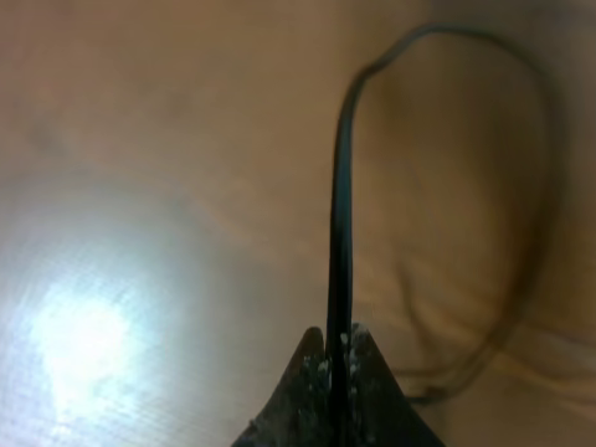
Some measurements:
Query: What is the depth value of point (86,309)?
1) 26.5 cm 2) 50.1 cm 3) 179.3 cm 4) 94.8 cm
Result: 1)
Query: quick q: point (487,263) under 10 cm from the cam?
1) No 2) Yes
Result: 1)
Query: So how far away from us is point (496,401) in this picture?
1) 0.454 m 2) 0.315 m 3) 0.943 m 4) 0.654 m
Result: 2)
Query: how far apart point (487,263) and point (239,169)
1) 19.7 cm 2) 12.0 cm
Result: 1)
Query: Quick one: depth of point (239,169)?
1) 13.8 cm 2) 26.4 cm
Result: 2)
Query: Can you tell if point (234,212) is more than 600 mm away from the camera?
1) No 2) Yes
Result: 1)
